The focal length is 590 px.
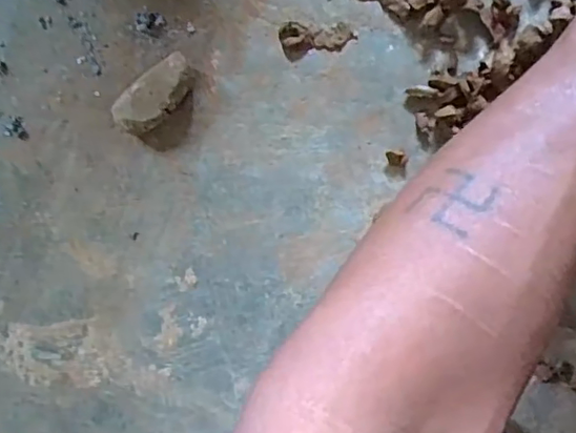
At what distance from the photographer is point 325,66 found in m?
0.39

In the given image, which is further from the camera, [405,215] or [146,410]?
[146,410]

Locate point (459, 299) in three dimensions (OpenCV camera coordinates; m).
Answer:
(0.056, 0.027, 0.190)

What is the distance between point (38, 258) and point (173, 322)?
0.10 meters

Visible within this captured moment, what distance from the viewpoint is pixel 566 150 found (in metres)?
0.22

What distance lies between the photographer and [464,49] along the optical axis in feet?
1.27

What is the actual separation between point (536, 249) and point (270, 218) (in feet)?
0.71

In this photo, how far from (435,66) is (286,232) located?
5.80 inches

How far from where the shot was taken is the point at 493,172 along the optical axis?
216mm

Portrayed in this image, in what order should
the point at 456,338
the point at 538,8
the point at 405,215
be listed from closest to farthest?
the point at 456,338, the point at 405,215, the point at 538,8

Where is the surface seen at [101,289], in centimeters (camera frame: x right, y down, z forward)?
(-13.0, 5.1, 41.0)

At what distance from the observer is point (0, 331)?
0.41 metres

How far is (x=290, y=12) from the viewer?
1.290ft

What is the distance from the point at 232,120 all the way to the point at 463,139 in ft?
0.64

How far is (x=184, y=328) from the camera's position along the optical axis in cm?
40.5

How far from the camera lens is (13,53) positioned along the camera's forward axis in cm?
40.1

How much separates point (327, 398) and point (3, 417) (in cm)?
33.5

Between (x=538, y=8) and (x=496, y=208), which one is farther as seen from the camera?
(x=538, y=8)

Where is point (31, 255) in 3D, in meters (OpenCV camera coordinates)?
(-0.179, 0.027, 0.411)

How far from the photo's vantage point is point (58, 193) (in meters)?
0.41

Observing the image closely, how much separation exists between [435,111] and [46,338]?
307mm

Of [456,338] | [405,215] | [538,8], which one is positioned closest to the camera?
[456,338]
